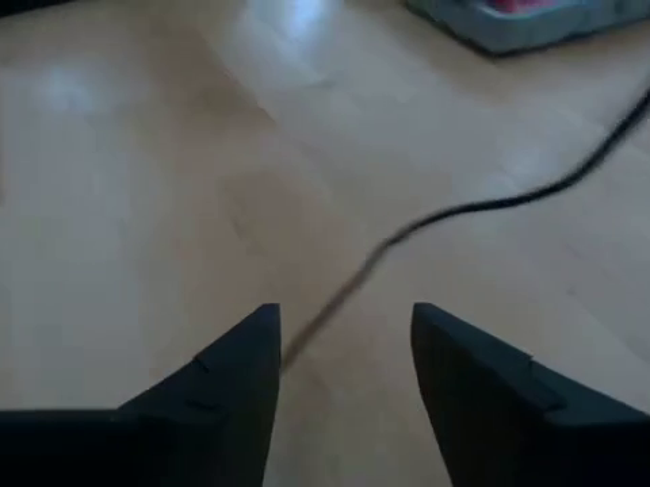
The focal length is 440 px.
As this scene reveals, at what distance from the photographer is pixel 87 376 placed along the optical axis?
135 mm

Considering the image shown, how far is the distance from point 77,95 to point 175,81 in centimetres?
5.8

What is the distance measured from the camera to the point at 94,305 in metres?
0.153

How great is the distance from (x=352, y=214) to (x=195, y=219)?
0.064m

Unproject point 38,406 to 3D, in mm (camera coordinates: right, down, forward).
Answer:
(-87, 50, 129)

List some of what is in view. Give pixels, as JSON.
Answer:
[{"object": "cord", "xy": [505, 200]}]

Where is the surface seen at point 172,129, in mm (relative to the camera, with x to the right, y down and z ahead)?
(-78, -59, 223)

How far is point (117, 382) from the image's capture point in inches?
5.27

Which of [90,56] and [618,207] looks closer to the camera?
[618,207]

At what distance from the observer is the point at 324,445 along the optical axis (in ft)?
0.395

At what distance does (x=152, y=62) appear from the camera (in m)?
0.273

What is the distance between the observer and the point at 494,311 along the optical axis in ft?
0.483

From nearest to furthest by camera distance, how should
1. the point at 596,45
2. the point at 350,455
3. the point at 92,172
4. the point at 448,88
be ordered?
the point at 350,455, the point at 92,172, the point at 448,88, the point at 596,45

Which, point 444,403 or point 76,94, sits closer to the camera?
point 444,403

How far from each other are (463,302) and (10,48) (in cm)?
34.4

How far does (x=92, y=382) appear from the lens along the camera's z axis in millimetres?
134

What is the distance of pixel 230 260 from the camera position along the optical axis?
0.541 feet

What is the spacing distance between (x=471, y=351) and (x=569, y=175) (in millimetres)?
144
